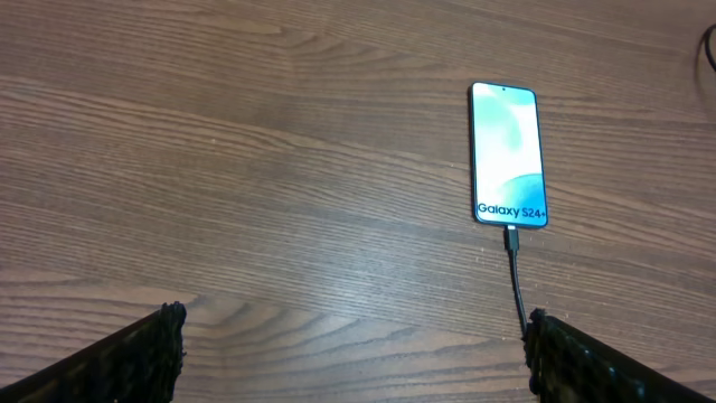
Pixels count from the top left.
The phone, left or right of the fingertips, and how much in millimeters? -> right: 150mm
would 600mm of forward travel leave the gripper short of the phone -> no
